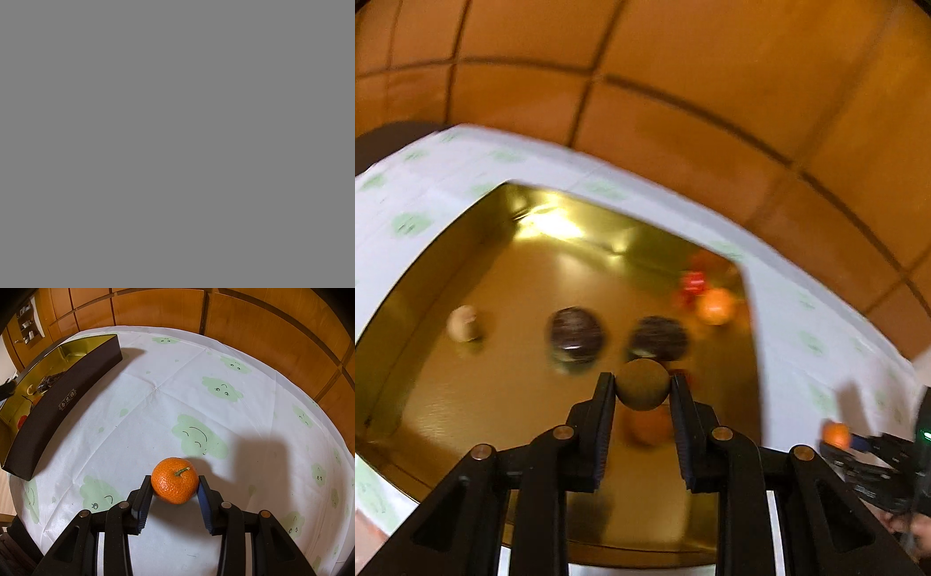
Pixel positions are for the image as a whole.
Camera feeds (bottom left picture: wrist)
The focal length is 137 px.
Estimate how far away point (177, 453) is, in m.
0.142
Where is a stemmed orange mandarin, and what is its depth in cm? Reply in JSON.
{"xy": [174, 480], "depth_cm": 9.7}
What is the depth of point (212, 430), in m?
0.156
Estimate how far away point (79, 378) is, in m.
0.143
